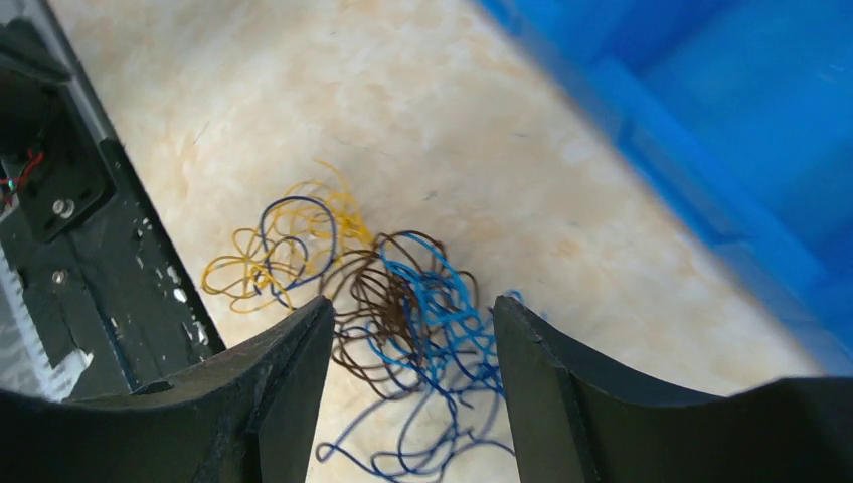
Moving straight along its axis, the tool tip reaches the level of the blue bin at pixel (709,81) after 14 cm.
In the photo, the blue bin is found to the right of the gripper.
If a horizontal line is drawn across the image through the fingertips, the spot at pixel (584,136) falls above it.
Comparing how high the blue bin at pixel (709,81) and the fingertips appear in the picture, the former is higher.
